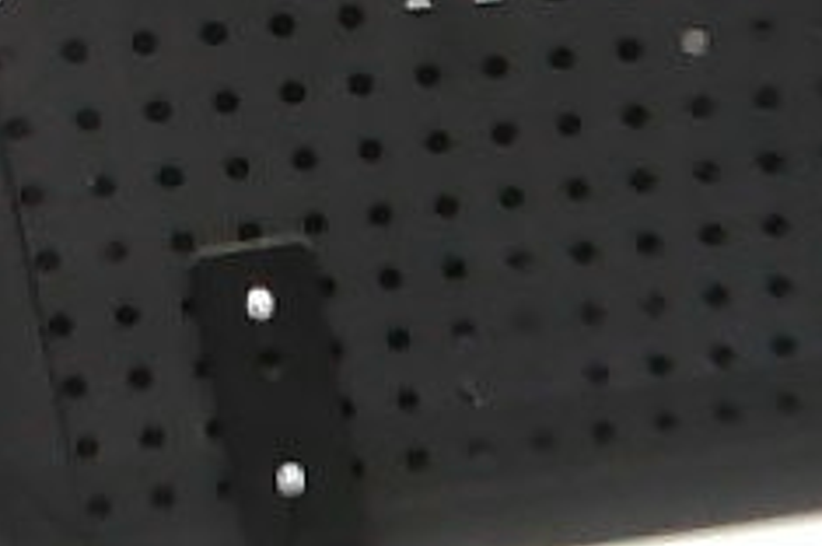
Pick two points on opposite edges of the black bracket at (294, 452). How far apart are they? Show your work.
Actual size ≈ 3.0 cm
Edge pixels: (229, 465), (349, 442)
Size in pixels = √((349 − 229)² + (465 − 442)²) = 122 px
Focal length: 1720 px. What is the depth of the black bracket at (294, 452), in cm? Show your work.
Depth = focal length × actual size / size in pixels = 1720 × 3.0 / 122 = 42.3 cm
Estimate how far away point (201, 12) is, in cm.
39.2
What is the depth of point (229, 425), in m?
0.419
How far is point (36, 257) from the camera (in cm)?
40.6
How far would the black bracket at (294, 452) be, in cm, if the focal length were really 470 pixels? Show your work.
Depth = focal length × actual size / size in pixels = 470 × 3.0 / 122 = 11.6 cm
